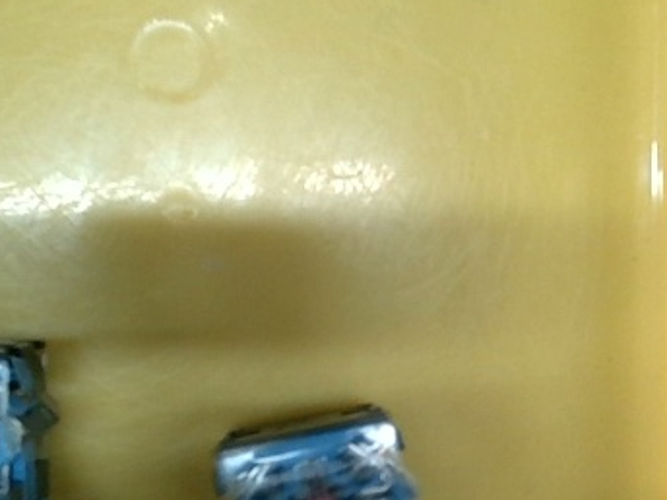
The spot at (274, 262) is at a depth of 16.2 centimetres.
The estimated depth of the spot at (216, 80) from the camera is 16.0 centimetres.
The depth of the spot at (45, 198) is 15.6 centimetres.
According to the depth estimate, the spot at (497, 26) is 16.8 centimetres from the camera.
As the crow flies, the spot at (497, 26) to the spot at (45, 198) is 10.2 centimetres.
